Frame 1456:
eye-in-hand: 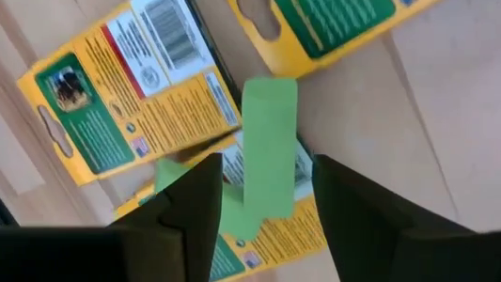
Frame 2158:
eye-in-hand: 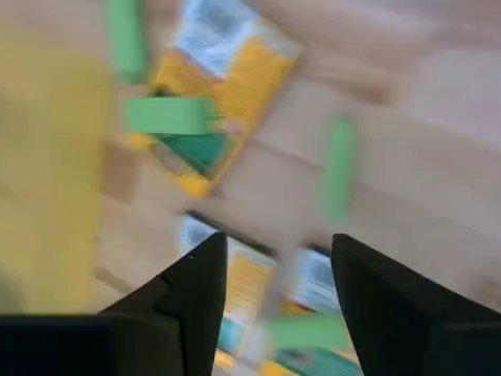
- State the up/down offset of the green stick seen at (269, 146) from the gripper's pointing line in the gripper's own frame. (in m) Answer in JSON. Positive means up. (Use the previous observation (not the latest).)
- {"up_m": 0.002}
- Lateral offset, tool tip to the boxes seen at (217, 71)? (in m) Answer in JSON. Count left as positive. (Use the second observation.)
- {"left_m": 0.029}
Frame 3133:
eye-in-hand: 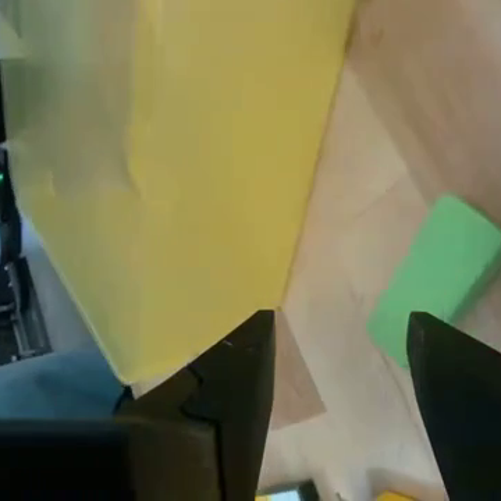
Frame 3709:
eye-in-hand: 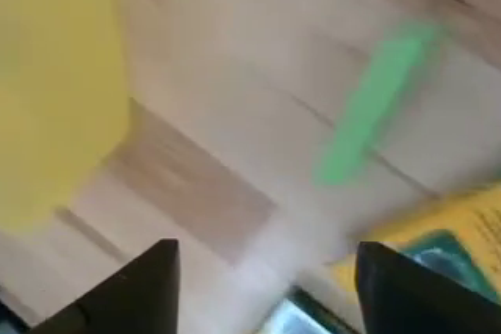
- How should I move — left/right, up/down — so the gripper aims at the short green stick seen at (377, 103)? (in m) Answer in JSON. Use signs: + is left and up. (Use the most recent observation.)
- {"left_m": -0.041, "up_m": 0.019}
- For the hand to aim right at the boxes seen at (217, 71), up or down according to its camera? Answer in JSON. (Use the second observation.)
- {"estimate": "up"}
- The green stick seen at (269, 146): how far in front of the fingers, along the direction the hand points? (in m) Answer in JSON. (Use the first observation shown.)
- {"estimate_m": 0.012}
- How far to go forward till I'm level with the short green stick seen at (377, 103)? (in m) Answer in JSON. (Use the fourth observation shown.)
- {"estimate_m": 0.069}
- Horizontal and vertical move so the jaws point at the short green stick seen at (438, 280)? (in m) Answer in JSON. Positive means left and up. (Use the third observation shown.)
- {"left_m": -0.028, "up_m": 0.004}
